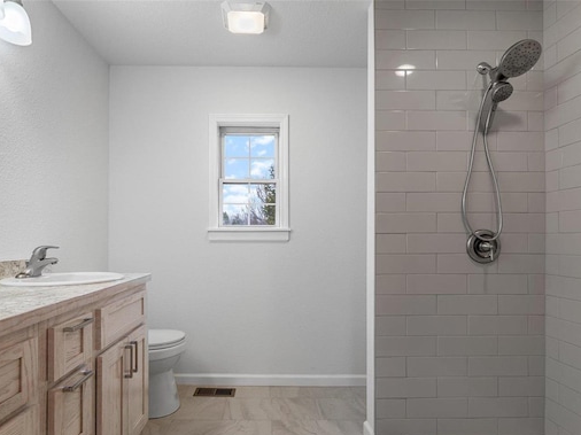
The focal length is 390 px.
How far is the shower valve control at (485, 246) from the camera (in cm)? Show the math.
Edges: (483, 229), (483, 264)
True size ≈ 18.0 cm
Size in pixels = 264 − 229 = 35 px
Distance from the camera = focal length × true size ÷ size in pixels = 390 × 18.0 ÷ 35 = 200.6 cm
